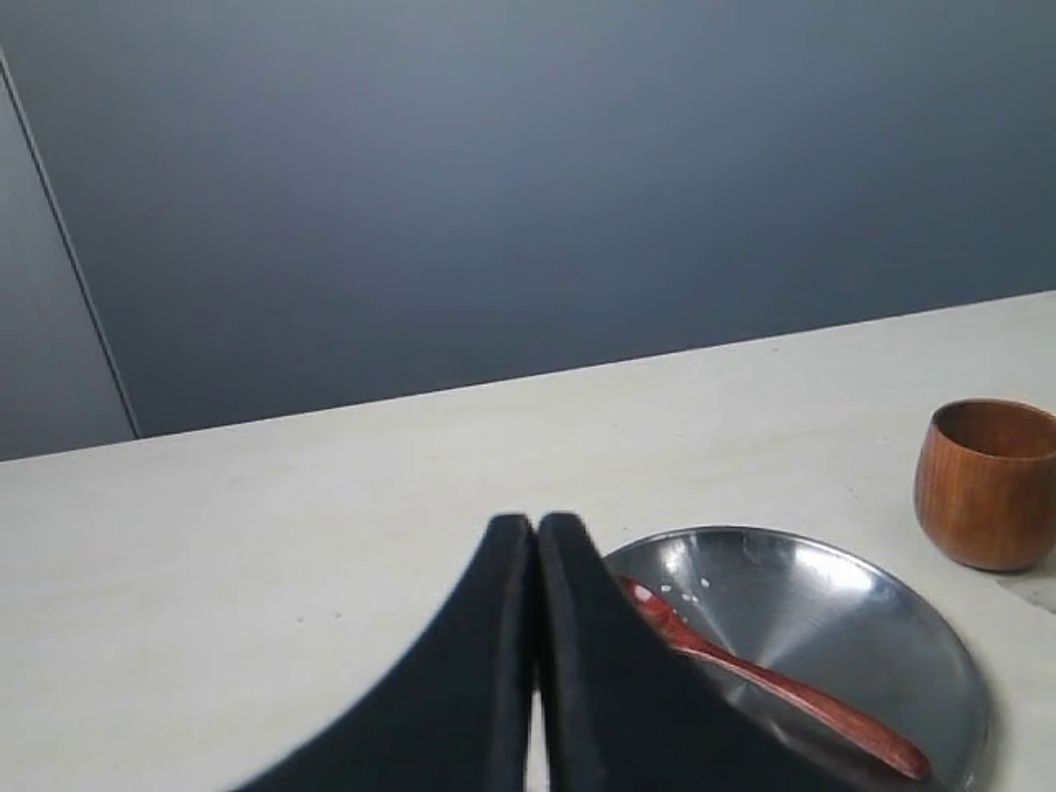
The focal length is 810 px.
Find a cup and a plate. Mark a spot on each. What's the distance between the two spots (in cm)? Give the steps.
Cup: at (989, 485), depth ≈ 42.1 cm
Plate: at (825, 603), depth ≈ 43.4 cm
Offset across the image ≈ 10.2 cm
Depth offset = 43.4 - 42.1 = 1.3 cm
Distance = sqrt(offset across the image^2 + depth offset^2) = sqrt(10.2^2 + 1.3^2) = 10.3 cm
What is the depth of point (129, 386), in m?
1.013
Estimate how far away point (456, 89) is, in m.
0.891
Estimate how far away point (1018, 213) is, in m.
1.027
